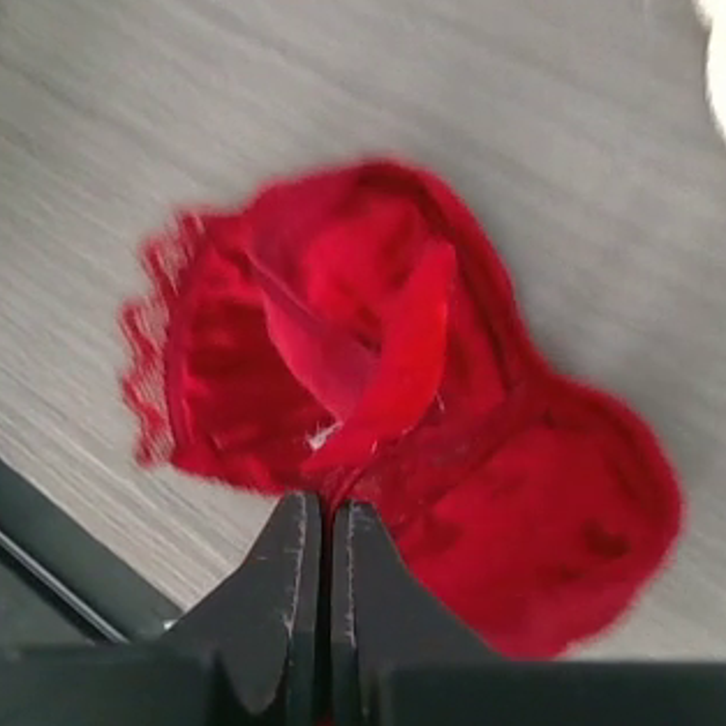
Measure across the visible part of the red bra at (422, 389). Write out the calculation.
Real span ≈ 25.1 cm
Edges: (146, 244), (678, 524)
Span in pixels = √((678 − 146)² + (524 − 244)²) = 601 px
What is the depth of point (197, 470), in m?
0.369
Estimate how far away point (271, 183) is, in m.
0.379
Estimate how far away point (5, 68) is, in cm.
43.4
